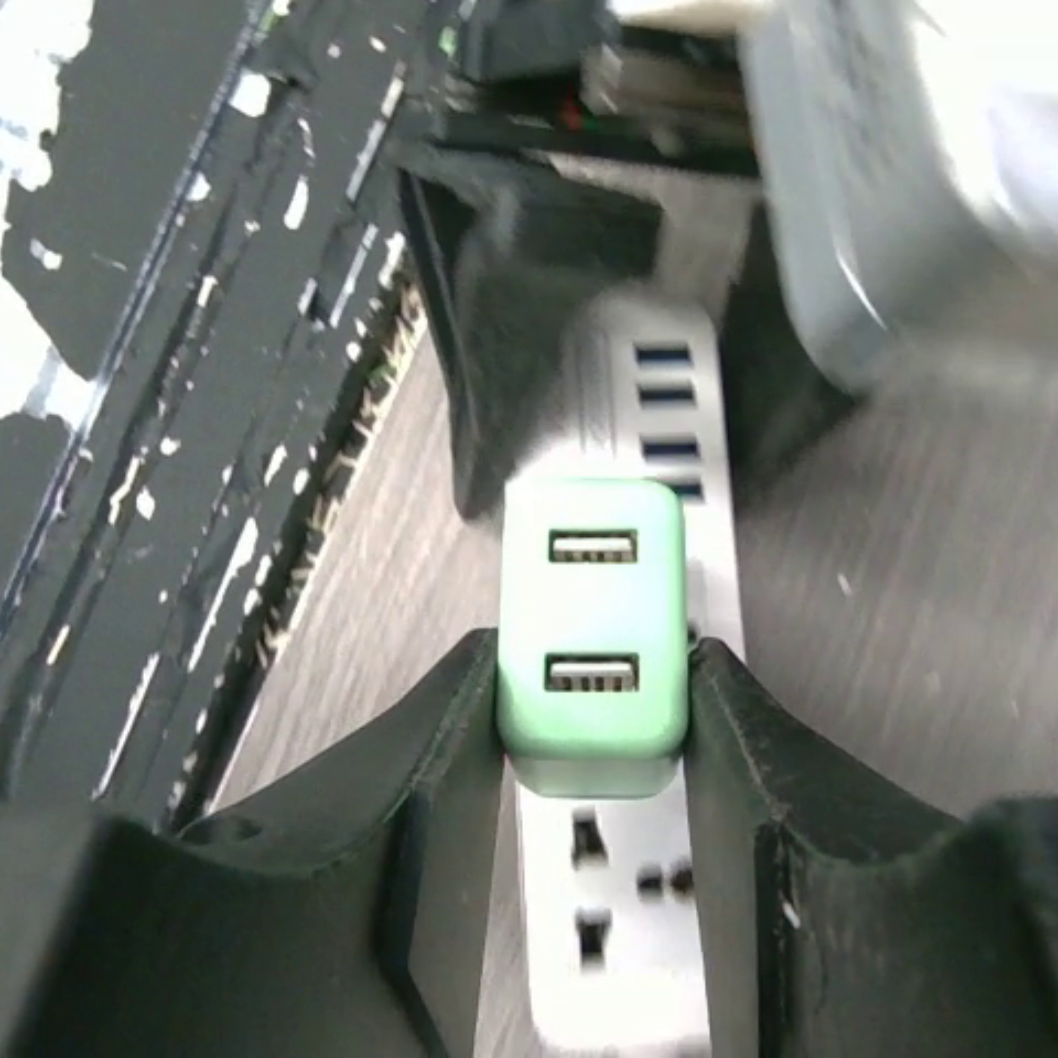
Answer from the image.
Operator: Need to know how long the green plug at pixel column 591, row 640 is before moving on.
A: 1.1 cm
B: 4.4 cm
C: 0.5 cm
D: 2.2 cm
Robot: B: 4.4 cm
